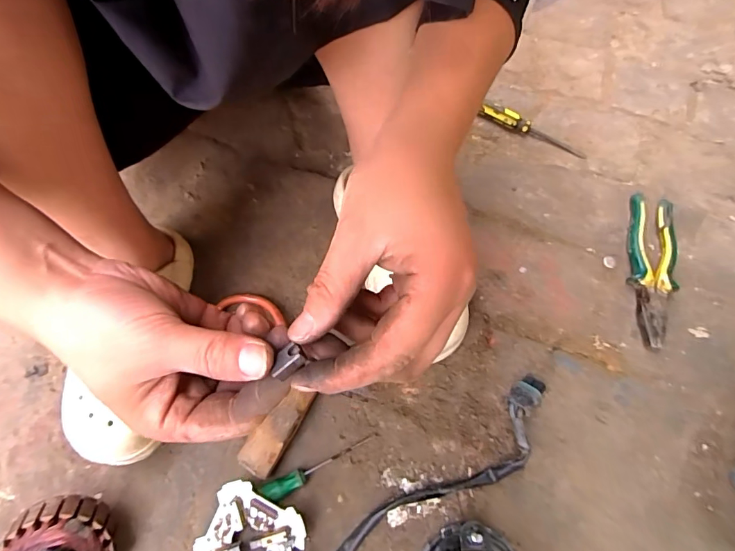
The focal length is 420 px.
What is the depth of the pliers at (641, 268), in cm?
50.9
